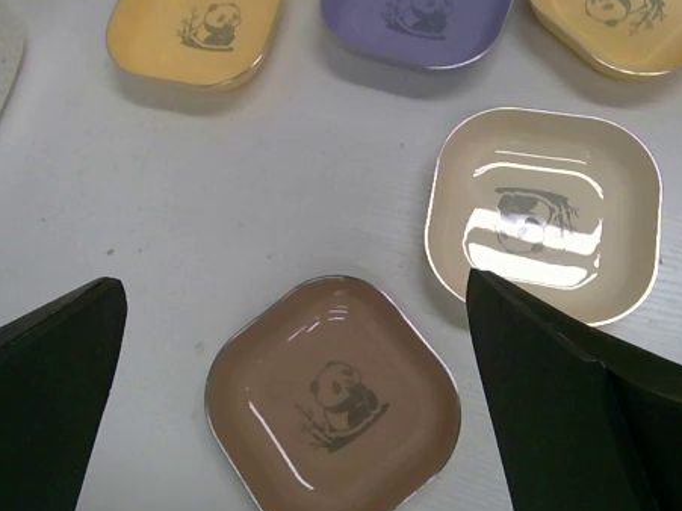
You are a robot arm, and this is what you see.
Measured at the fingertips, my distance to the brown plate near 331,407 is 27.4 cm.
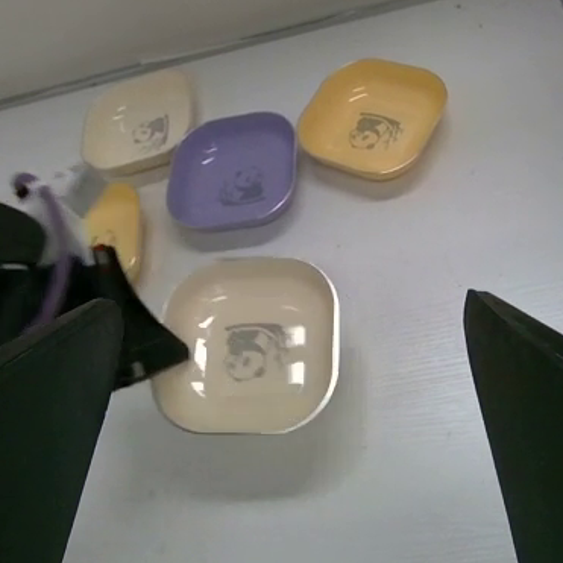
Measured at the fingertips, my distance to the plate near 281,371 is 34.2 cm.
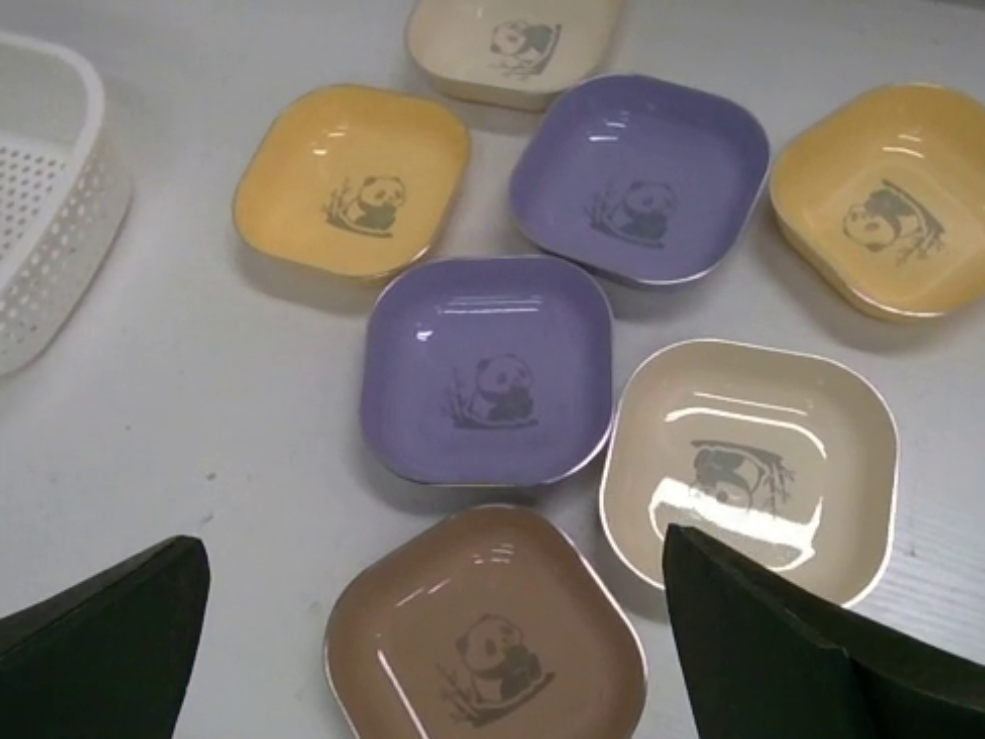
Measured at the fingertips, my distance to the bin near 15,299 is 42.7 cm.
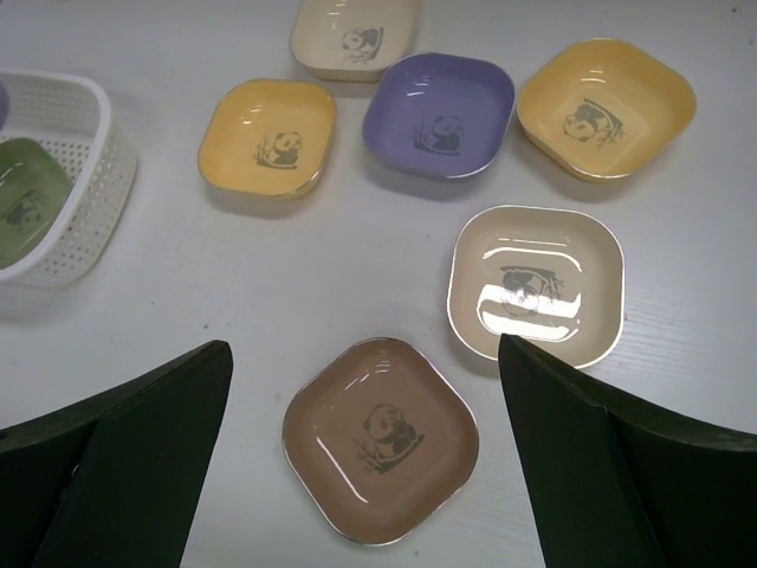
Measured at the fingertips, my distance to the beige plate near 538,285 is 32.0 cm.
